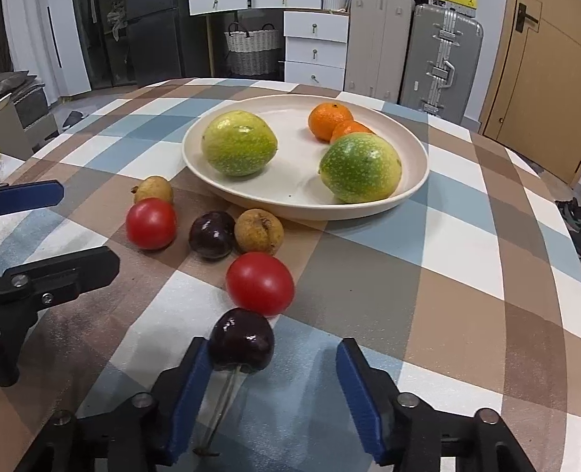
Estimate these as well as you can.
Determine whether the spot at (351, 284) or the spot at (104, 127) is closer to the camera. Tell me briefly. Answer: The spot at (351, 284) is nearer.
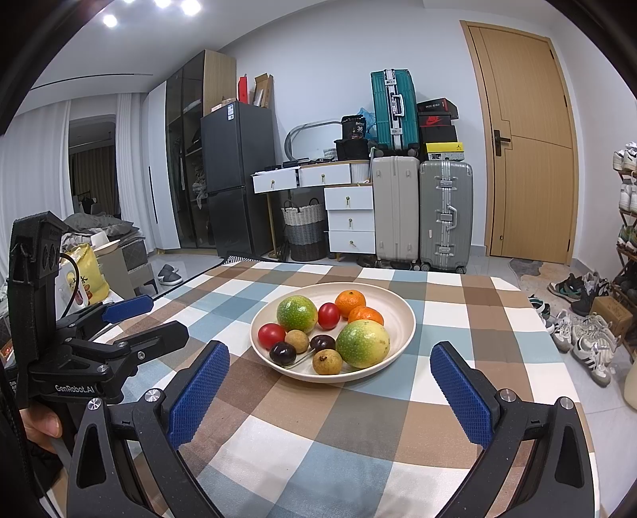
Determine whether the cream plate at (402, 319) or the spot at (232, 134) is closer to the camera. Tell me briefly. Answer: The cream plate at (402, 319) is nearer.
